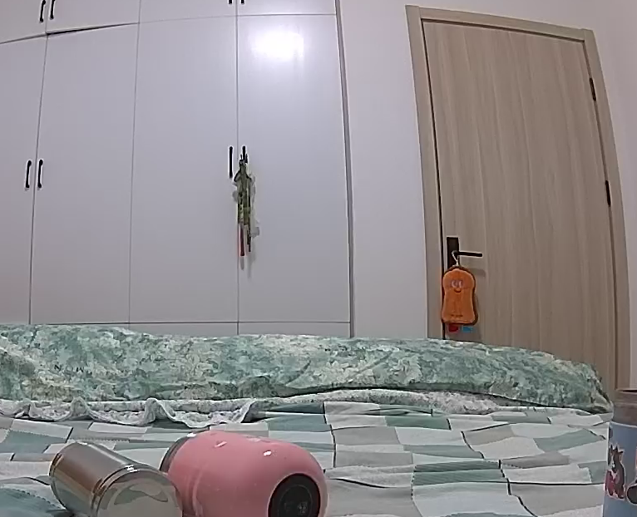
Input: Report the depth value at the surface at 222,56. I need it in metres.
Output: Approx. 2.51 m.
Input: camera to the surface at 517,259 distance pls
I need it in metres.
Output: Approx. 2.43 m.
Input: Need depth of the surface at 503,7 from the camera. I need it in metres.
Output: Approx. 2.63 m.
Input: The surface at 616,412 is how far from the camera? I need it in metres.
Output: Approx. 0.35 m.
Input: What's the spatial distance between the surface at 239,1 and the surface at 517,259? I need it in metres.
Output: Approx. 1.59 m.
